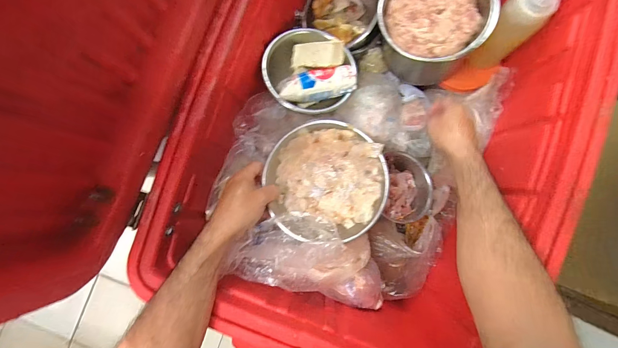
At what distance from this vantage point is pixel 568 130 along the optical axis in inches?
14.42

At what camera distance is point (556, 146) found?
0.375m

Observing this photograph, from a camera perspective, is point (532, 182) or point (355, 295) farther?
point (355, 295)

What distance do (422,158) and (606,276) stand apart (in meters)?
0.765

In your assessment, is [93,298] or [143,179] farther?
[93,298]

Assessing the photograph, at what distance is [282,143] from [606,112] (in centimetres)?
40.3

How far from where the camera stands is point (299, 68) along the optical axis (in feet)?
1.604

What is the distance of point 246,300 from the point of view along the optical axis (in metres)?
0.378

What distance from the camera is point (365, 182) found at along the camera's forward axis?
1.409 ft

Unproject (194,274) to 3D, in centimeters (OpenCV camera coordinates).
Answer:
(-12.7, 11.1, 32.6)

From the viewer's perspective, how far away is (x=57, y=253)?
0.292m

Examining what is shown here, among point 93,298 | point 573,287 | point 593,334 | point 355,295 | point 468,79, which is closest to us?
point 355,295

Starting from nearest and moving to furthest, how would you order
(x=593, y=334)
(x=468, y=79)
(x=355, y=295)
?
1. (x=355, y=295)
2. (x=468, y=79)
3. (x=593, y=334)

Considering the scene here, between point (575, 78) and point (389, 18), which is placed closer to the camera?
point (575, 78)

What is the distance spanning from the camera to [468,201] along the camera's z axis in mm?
349

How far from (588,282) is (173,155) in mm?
1199

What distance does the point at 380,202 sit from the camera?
405mm

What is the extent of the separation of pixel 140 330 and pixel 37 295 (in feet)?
0.320

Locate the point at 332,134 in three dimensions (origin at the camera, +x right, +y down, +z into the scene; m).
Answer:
(0.034, -0.058, 0.430)

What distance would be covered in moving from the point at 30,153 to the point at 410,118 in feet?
1.738

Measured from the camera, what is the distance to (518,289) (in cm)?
27.6

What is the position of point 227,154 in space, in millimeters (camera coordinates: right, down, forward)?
(-129, -31, 464)

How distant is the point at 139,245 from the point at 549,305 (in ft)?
1.468
